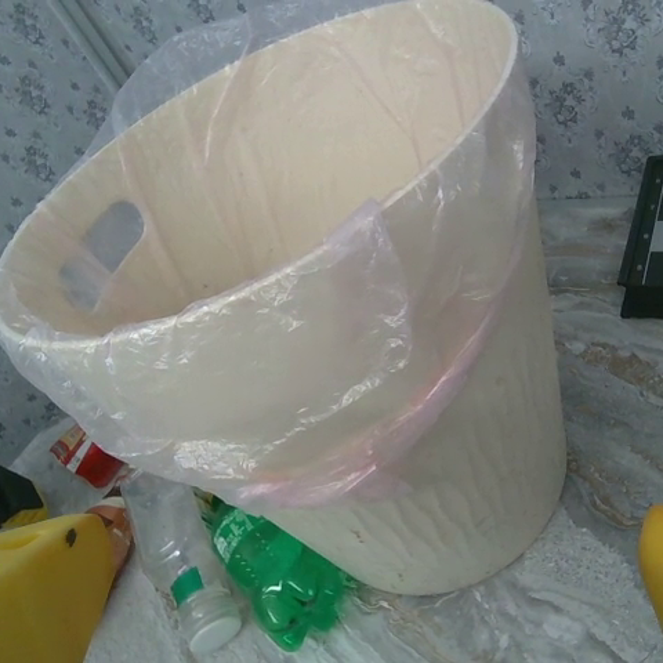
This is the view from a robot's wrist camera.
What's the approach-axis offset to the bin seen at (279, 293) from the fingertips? Still 3.0 inches.
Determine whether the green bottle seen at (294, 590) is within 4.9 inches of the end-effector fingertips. no
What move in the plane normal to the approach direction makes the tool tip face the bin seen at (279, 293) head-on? 1.0 inches left and 0.6 inches up, then it's aligned.
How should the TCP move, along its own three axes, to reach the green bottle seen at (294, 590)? In the end effector's own frame, reaching the green bottle seen at (294, 590) takes a move of 1.9 inches left, 9.1 inches down and 7.0 inches forward.
